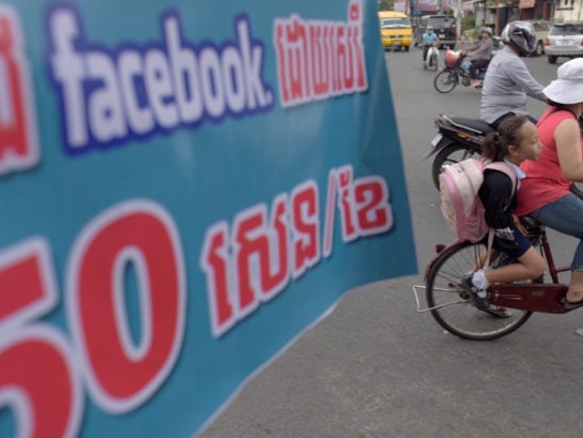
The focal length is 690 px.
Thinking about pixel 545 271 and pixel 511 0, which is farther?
pixel 511 0

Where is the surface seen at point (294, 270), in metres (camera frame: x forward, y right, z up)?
(1.71, 0.01, -0.13)

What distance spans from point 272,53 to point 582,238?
2558mm

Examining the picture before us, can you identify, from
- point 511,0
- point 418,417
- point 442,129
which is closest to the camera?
point 418,417

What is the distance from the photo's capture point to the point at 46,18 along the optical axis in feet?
3.39

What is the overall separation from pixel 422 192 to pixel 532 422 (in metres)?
4.03

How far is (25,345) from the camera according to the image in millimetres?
1052

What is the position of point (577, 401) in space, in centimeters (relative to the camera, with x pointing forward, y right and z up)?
(323, 136, -87)

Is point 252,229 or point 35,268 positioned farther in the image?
point 252,229

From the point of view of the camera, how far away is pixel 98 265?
1.16 metres

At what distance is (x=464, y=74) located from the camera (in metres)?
16.4

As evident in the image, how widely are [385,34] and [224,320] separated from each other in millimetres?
34914

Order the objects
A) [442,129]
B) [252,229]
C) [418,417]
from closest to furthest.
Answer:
[252,229] < [418,417] < [442,129]

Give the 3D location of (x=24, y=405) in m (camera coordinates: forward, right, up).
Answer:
(1.07, -0.40, -0.28)

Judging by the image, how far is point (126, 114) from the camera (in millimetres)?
1179

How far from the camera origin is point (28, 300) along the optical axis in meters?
1.05

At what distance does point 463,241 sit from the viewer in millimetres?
3664

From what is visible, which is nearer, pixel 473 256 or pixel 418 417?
pixel 418 417

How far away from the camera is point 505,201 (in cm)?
328

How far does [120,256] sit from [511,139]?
251 centimetres

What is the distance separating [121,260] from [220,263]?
0.28 metres

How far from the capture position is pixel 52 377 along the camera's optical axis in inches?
43.5

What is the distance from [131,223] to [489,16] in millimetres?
60561
